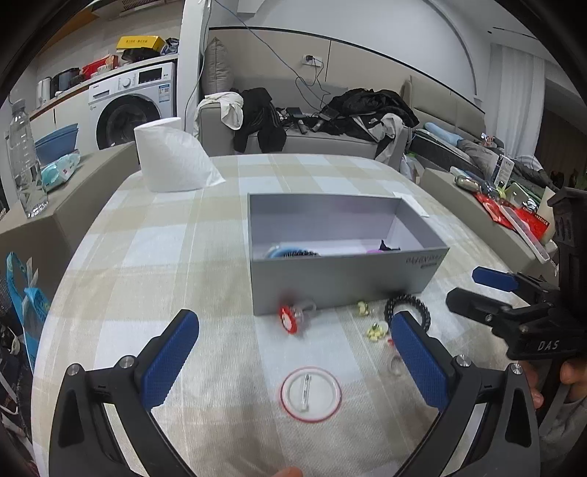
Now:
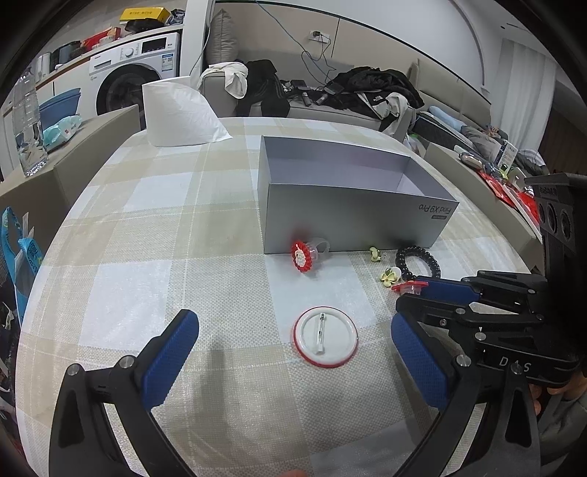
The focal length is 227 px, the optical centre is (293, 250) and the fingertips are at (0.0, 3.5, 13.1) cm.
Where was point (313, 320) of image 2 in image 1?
[299, 381]
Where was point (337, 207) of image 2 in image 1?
[321, 273]
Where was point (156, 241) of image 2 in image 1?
[153, 301]
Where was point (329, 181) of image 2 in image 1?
[317, 236]
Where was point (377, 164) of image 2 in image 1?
[367, 210]
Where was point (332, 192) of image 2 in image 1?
[317, 262]
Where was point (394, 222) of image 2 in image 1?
[382, 276]
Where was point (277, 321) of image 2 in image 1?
[265, 382]
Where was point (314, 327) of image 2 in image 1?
[299, 388]
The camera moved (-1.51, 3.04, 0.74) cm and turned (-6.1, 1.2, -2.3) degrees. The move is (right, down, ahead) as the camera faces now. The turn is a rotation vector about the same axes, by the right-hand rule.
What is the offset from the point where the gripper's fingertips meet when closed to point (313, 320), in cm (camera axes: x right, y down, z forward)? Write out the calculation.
Same point in image 1: (299, 381)
Lens distortion: too large to triangulate
Depth ≈ 14.3 cm
Right of the camera ≈ 1.3 cm
Down from the camera ≈ 4.6 cm
Offset = (right, down, depth) − fingertips = (1.3, 4.6, 14.3) − (0.0, 3.5, 13.1) = (1.3, 1.1, 1.2) cm
Would closing now pinch that exact spot? maybe
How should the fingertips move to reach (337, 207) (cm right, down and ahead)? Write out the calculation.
Same point in image 1: (321, 273)
Lens distortion: small
With the camera's turn undone = (321, 273) rotated by (6.1, -1.2, 2.3) degrees = (316, 250)
Parallax in y = 250 − 207 = 43 px
Pixels from centre = 250 − 250 = 0 px
Depth = (focal length × move down − pixels from centre × move ahead) ÷ parallax = (227 × 3.04 − 0 × 0.74) ÷ 43 = (690.08 − 0) ÷ 43 = 690.08 ÷ 43 = 16.0 cm
Right of the camera = (x − centre x) × depth ÷ focal length = (337 − 293) × 16.0 ÷ 227 = 3.1 cm
Down from the camera = (y − centre y) × depth ÷ focal length = (207 − 250) × 16.0 ÷ 227 = -3.0 cm
Offset = (right, down, depth) − fingertips = (3.1, -3.0, 16.0) − (0.0, 3.5, 13.1) = (3.1, -6.5, 2.9) cm
Would closing now pinch that exact spot? no
